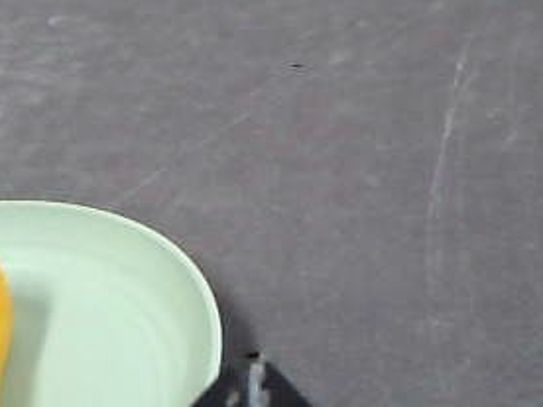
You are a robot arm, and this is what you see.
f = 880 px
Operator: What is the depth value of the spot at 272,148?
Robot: In camera coordinates, the spot at 272,148 has a depth of 0.436 meters.
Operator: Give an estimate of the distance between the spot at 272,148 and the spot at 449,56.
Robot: The spot at 272,148 and the spot at 449,56 are 0.136 meters apart.
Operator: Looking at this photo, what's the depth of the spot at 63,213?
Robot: Looking through the camera, the spot at 63,213 is about 0.356 meters away.
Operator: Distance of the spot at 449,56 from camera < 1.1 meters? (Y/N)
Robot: Y
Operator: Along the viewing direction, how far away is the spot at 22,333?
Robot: Looking through the camera, the spot at 22,333 is about 0.325 meters away.
